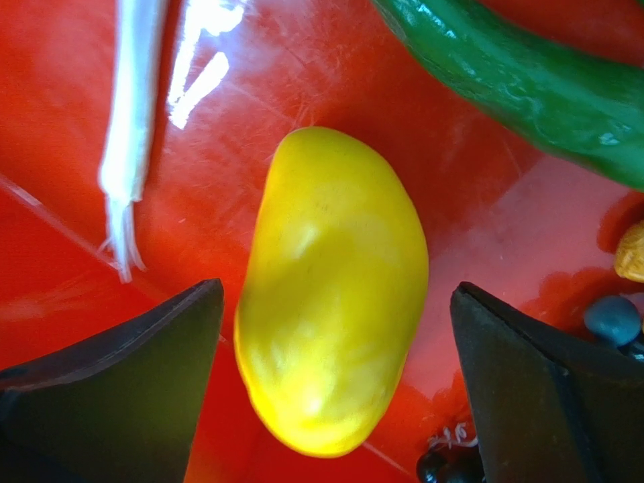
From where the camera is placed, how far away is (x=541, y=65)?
4.18 inches

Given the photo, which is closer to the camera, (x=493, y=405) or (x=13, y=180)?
(x=493, y=405)

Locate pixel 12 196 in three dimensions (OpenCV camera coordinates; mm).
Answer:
(-130, -19, 184)

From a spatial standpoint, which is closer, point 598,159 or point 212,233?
point 598,159

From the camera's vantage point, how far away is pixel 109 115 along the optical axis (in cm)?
15.8

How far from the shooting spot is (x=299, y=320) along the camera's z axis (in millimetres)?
122

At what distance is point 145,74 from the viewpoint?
0.464 feet

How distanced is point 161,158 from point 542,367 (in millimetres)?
143

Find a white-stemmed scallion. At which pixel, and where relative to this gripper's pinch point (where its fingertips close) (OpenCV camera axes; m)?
(133, 111), offset (-0.067, -0.061, -0.003)

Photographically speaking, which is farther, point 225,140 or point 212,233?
point 212,233

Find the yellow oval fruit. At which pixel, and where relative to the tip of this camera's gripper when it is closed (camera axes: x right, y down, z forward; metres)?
(331, 286), offset (-0.001, -0.004, -0.029)

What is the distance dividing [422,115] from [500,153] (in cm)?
3.0

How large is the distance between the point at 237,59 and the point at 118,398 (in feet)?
0.350

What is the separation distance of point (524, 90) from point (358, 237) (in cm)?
5.7

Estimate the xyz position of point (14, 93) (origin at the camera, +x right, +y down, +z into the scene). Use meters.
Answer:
(-0.112, -0.054, 0.160)

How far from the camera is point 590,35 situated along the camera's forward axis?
0.393 ft

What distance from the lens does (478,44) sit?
0.106 meters

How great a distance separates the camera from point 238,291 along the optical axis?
0.639 feet

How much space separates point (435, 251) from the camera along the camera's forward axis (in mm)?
169
